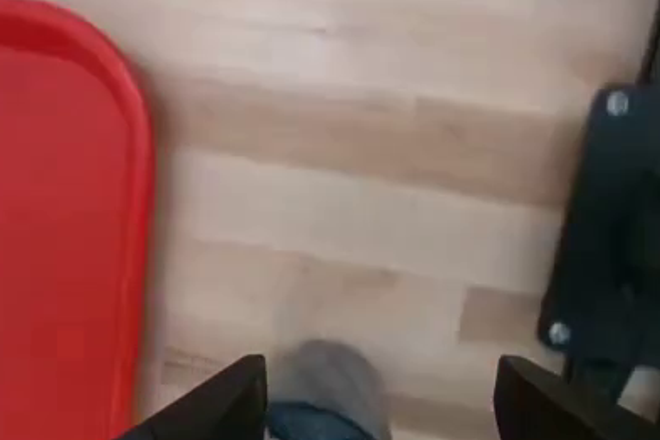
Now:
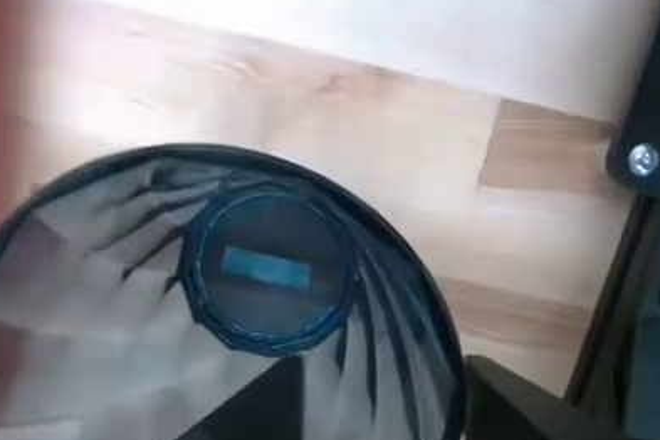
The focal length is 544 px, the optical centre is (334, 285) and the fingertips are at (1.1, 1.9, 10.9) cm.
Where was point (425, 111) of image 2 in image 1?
[419, 293]
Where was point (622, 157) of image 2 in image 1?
[545, 331]
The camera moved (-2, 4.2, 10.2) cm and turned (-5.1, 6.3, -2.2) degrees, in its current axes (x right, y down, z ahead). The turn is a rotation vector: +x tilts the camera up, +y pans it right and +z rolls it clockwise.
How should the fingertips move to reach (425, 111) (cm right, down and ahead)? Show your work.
Match in image 1: (419, 293)
Lens distortion: small
Corrected for the turn = (419, 293) rotated by (5.1, -6.3, 2.2) degrees = (359, 247)
Disparity in y = 247 - 111 = 136 px
Pixels from centre = 247 - 285 = -38 px
Depth = (focal length × move down - pixels from centre × move ahead) / disparity = (544 × 4.2 - (-38) × 10.2) / 136 = (2284.8 - (-387.6)) / 136 = 2672.4 / 136 = 19.7 cm
Right of the camera = (x - centre x) × depth / focal length = (425 - 334) × 19.7 / 544 = 3.3 cm
Down from the camera = (y - centre y) × depth / focal length = (111 - 285) × 19.7 / 544 = -6.3 cm
Offset = (right, down, depth) - fingertips = (3.3, -6.3, 19.7) - (1.1, 1.9, 10.9) = (2.2, -8.2, 8.8) cm
Between the fingers? no
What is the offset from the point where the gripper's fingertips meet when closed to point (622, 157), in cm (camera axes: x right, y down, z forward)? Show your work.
Match in image 1: (545, 331)
Lens distortion: small
Corrected for the turn = (545, 331) rotated by (5.1, -6.3, 2.2) degrees = (477, 288)
Disparity in x = 477 - 622 = -145 px
Pixels from centre = 477 - 334 = 143 px
Depth = (focal length × move right - pixels from centre × move ahead) / disparity = (544 × (-2) - 143 × 10.2) / (-145) = (-1088 - 1458.6) / (-145) = -2546.6 / (-145) = 17.6 cm
Right of the camera = (x - centre x) × depth / focal length = (622 - 334) × 17.6 / 544 = 9.3 cm
Down from the camera = (y - centre y) × depth / focal length = (157 - 285) × 17.6 / 544 = -4.1 cm
Offset = (right, down, depth) - fingertips = (9.3, -4.1, 17.6) - (1.1, 1.9, 10.9) = (8.2, -6.0, 6.7) cm
Between the fingers? no
